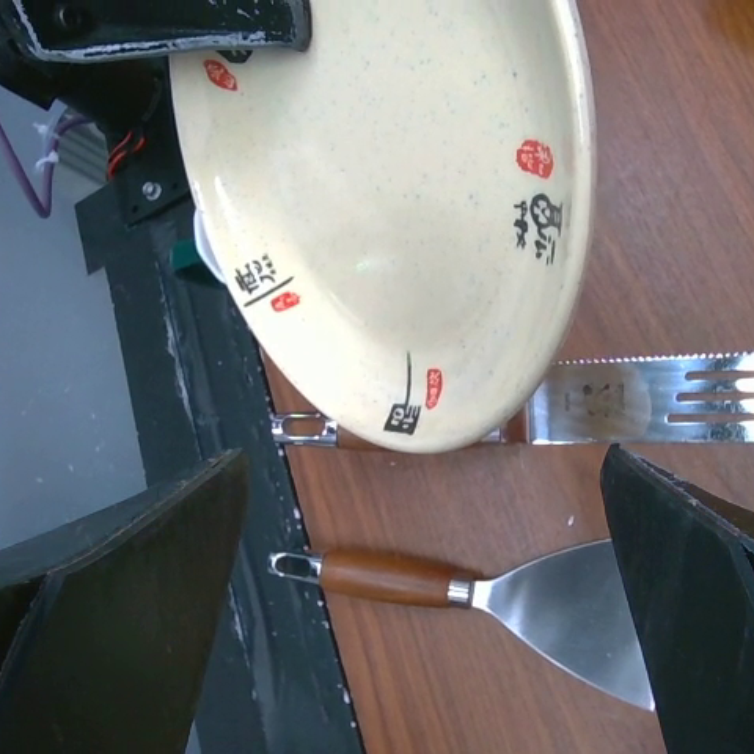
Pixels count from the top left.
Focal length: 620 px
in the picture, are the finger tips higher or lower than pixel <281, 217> Lower.
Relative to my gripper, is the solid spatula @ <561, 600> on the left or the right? Right.
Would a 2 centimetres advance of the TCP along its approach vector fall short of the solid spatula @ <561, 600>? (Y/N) Y.
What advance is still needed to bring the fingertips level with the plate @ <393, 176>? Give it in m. 0.064 metres.
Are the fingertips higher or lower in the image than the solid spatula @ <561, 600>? Higher.
